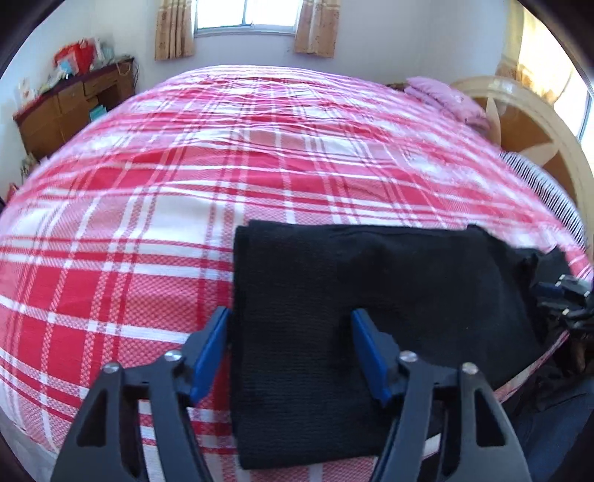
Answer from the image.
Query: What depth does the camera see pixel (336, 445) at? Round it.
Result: 0.07 metres
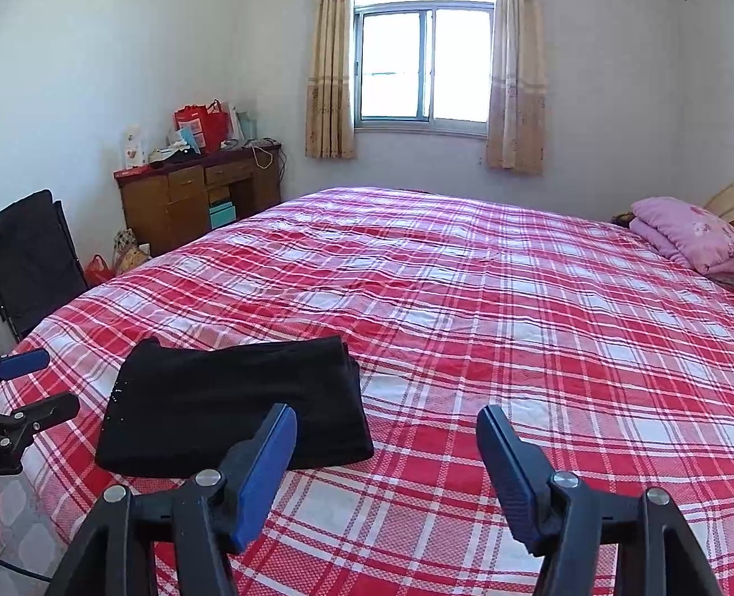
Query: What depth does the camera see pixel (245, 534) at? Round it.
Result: 0.06 metres
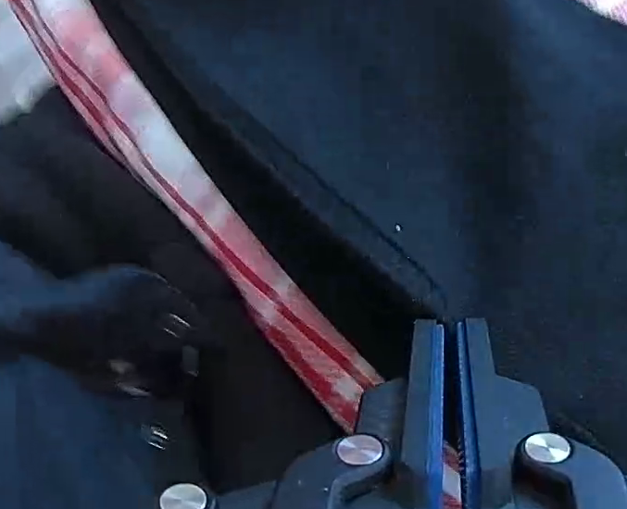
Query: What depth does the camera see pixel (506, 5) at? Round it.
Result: 0.19 metres
